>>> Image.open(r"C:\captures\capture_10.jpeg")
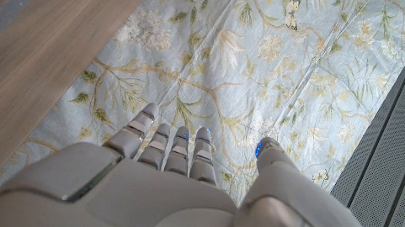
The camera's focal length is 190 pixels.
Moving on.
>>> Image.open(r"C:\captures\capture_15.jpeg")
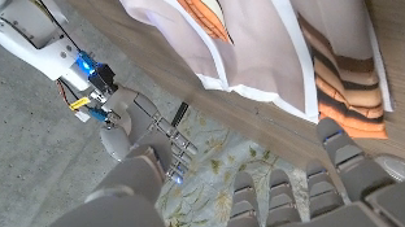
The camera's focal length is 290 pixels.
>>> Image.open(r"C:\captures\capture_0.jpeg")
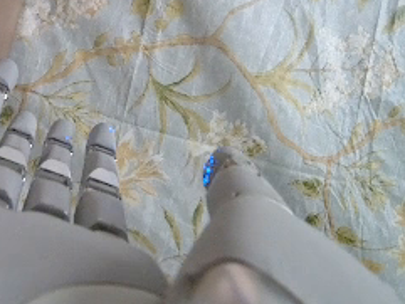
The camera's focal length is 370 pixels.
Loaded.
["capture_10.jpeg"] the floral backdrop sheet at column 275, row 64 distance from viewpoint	58.5 cm.
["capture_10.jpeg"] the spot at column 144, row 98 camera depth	45.7 cm.
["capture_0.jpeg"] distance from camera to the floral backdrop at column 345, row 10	59.7 cm.
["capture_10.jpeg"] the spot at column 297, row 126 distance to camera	63.0 cm.
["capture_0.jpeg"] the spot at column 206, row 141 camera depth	54.1 cm.
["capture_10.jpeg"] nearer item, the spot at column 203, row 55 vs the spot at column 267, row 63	The spot at column 203, row 55.
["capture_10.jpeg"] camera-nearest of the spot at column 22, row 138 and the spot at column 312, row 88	The spot at column 22, row 138.
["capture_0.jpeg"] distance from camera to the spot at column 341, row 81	60.3 cm.
